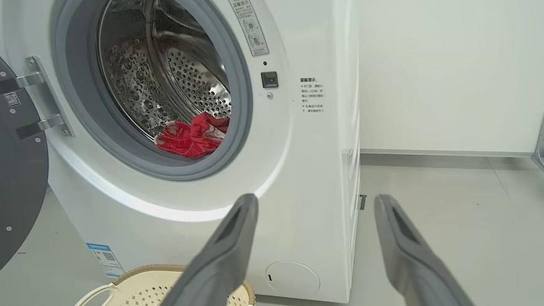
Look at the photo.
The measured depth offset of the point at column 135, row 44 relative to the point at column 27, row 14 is 287 millimeters.
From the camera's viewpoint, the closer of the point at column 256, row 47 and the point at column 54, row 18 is the point at column 256, row 47.
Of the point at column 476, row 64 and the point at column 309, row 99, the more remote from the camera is the point at column 476, row 64.
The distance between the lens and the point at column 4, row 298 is 730 millimeters.
